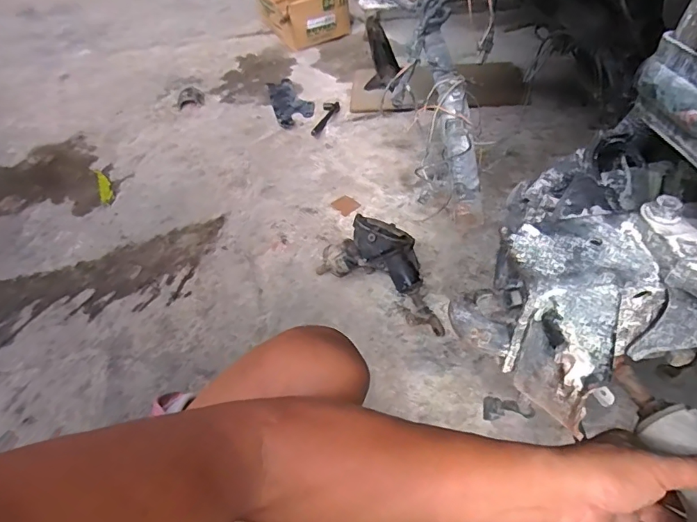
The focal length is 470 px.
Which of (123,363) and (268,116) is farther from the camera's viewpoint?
(268,116)

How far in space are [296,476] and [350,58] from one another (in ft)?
5.084

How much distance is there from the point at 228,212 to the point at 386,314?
0.483m

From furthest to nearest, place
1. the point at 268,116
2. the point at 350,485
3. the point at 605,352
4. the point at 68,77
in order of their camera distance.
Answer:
1. the point at 68,77
2. the point at 268,116
3. the point at 350,485
4. the point at 605,352

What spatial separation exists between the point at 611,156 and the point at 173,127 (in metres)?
1.263

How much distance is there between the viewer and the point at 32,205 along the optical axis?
1.169 meters

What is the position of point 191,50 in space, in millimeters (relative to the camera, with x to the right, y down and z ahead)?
(-566, -758, 1675)

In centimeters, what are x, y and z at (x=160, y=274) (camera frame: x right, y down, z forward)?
(-40.5, 3.0, 100.2)

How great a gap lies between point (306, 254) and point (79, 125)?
941mm

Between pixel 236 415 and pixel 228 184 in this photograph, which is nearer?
pixel 236 415

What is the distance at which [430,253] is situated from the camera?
0.958 m

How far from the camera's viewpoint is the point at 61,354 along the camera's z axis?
2.874ft

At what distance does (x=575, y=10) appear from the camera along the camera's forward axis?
731mm

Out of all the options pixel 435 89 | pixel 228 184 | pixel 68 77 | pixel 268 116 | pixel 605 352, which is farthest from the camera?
pixel 68 77

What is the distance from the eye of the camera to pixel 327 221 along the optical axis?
102.5 cm

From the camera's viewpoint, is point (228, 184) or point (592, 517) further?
point (228, 184)

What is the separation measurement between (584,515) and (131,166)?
128.2 cm

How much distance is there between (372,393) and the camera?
2.511ft

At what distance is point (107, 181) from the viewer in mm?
1215

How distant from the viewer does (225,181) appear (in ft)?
3.911

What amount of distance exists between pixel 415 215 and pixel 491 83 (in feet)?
2.138

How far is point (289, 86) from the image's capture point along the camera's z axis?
4.889 ft

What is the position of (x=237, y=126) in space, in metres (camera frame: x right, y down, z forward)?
(-0.323, -0.389, 1.350)
